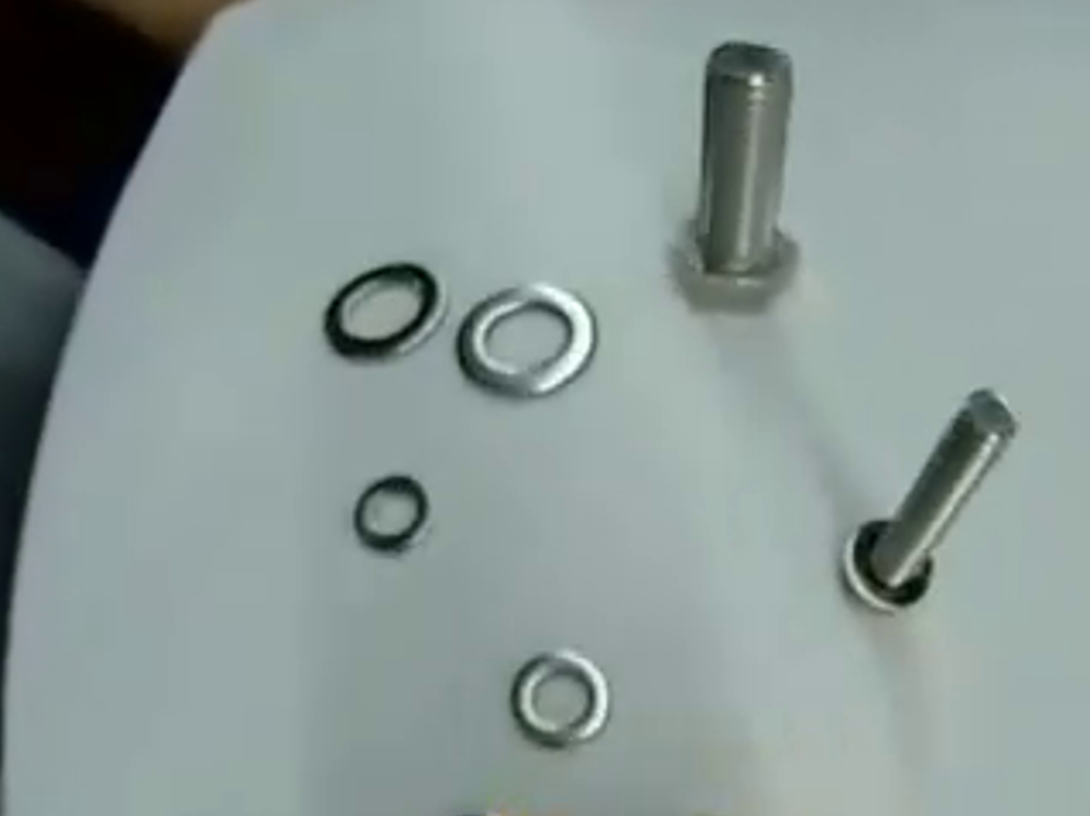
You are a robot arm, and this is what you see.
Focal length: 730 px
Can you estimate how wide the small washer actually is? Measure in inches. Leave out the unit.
0.7

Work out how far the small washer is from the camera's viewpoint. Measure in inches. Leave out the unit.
5.6

